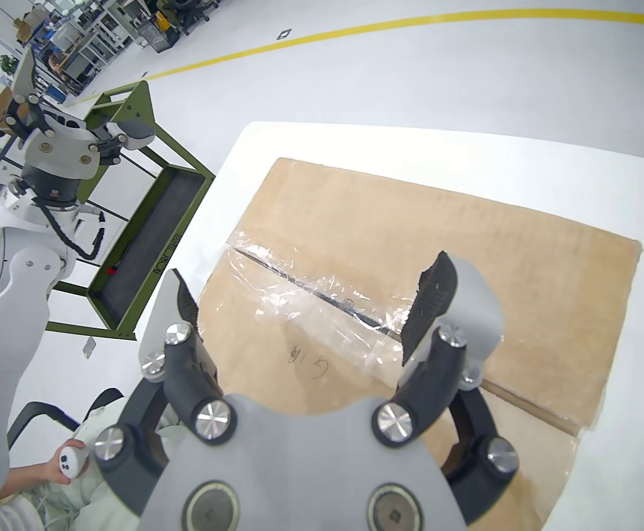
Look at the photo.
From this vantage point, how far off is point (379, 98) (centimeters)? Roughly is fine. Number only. 135
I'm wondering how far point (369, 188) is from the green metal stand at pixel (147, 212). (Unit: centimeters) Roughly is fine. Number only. 105
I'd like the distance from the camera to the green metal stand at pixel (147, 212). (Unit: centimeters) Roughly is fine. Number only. 97
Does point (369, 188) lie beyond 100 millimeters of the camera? yep
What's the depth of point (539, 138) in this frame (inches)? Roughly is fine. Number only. 36
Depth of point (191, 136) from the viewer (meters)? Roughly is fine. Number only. 2.06
